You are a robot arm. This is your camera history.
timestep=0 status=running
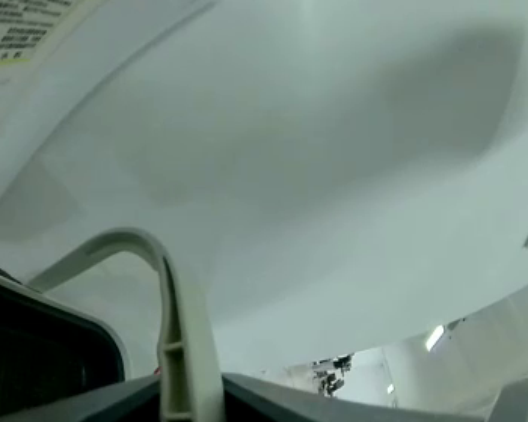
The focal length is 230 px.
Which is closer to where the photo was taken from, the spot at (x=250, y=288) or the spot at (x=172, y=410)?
the spot at (x=172, y=410)
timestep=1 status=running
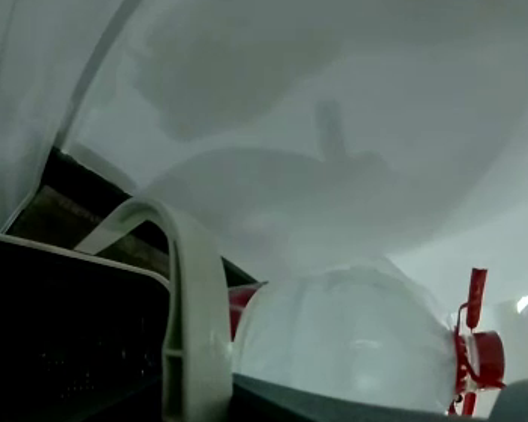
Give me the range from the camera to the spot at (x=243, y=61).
194 mm
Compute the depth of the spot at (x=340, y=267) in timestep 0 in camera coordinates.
424 mm
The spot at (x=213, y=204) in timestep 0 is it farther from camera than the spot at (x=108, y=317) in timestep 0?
no
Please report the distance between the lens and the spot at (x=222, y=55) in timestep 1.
188 mm
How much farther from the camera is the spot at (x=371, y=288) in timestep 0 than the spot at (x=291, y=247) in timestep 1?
72 mm
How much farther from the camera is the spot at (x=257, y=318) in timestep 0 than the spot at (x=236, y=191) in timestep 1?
181 mm
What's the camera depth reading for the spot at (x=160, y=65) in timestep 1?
187 mm
